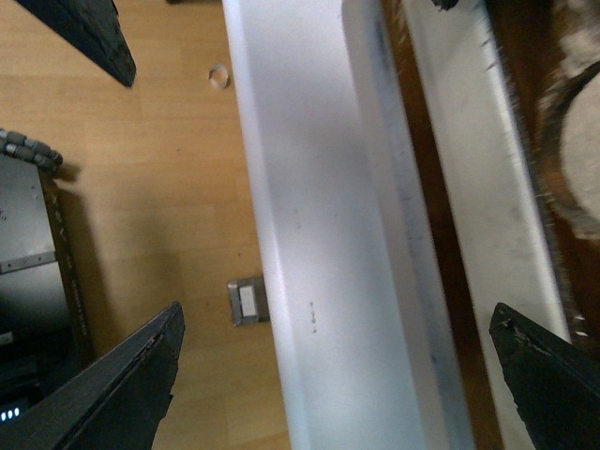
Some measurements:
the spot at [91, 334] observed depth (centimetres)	86.1
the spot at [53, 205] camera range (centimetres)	81.5
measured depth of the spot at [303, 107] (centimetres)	28.1
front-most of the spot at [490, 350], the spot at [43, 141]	spot at [490, 350]
